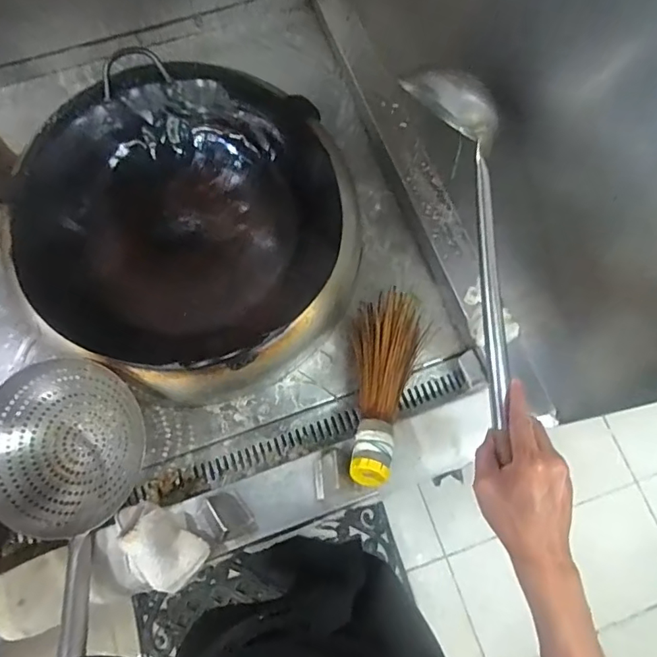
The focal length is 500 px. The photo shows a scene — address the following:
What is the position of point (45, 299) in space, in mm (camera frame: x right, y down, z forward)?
(-359, -37, 635)

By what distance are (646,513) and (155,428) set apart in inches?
55.33

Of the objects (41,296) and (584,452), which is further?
(584,452)

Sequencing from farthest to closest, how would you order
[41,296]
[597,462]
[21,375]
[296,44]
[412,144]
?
[597,462] > [296,44] > [412,144] > [21,375] > [41,296]

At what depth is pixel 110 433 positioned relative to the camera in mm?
745

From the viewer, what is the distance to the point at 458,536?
1.396 meters

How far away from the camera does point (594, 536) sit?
57.29 inches

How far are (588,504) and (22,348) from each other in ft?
4.911

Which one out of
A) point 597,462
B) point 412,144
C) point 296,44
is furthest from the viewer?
point 597,462

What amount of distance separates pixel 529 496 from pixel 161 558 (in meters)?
0.438

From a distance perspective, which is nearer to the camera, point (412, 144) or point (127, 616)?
point (412, 144)

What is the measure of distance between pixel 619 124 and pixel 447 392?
432 millimetres

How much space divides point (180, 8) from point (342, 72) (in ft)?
1.150

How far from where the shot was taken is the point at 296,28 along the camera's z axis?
3.156ft

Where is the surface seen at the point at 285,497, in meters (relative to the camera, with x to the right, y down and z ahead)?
(-0.060, 0.231, 0.686)

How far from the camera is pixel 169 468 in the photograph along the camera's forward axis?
0.760 metres

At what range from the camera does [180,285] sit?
0.734 meters

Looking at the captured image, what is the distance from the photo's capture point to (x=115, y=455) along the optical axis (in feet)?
2.389

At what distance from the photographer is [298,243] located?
70.1cm

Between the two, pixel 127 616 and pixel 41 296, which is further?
pixel 127 616

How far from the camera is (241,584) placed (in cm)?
136.1

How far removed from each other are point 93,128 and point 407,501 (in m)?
1.192

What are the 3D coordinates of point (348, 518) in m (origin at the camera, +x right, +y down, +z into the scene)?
(0.056, 0.536, 1.418)
